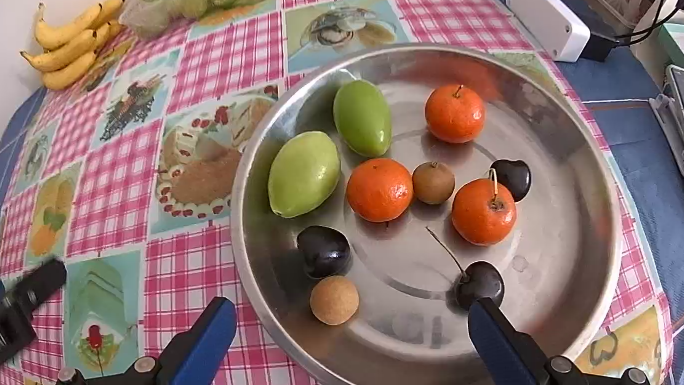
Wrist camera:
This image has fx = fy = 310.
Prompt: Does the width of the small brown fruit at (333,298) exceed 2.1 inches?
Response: no

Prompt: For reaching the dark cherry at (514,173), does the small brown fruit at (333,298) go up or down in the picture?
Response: up

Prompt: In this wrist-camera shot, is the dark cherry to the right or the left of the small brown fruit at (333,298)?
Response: right

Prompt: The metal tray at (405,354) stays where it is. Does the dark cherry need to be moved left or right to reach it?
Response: left

